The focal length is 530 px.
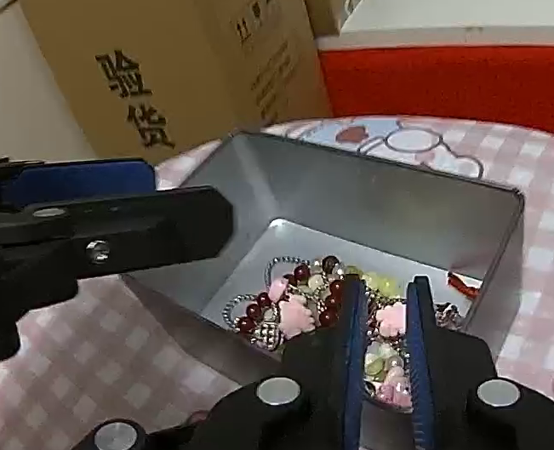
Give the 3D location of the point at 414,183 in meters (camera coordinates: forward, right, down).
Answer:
(0.203, 0.054, -0.016)

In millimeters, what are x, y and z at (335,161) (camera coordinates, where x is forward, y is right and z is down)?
(222, 25, -27)

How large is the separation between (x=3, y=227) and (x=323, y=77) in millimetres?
1105

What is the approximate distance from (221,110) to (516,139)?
65.0 cm

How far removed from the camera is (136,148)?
1.045 meters

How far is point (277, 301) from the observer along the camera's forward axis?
238mm

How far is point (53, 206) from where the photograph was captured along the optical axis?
112 mm

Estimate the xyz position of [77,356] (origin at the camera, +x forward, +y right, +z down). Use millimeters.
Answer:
(273, -112, 74)

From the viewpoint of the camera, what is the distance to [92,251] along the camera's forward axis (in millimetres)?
109

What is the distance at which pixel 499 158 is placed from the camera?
0.269 m

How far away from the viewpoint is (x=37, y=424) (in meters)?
0.247

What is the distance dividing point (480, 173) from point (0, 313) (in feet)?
0.801

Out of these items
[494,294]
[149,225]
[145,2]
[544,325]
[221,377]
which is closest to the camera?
[149,225]

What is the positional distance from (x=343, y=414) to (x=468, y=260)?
15.7 cm

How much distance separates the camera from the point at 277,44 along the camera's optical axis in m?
0.922

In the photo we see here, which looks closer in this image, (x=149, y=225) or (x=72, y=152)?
(x=149, y=225)

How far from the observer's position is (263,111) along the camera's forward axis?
2.988 feet

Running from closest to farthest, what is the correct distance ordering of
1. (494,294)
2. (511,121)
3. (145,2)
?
1. (494,294)
2. (145,2)
3. (511,121)

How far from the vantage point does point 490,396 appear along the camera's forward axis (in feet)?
0.249

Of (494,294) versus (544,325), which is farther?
(544,325)

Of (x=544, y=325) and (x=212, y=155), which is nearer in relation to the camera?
(x=544, y=325)

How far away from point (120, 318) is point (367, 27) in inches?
38.42

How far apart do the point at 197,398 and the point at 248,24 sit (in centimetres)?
72.8
